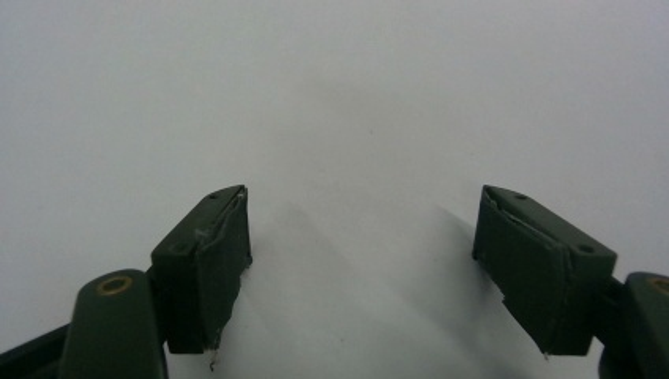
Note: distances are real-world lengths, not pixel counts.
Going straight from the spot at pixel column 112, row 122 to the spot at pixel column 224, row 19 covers 7.0 cm.
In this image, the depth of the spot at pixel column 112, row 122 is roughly 13.1 cm.
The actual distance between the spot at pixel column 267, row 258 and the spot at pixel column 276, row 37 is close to 10.3 cm.
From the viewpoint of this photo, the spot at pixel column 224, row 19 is 16.1 cm away.
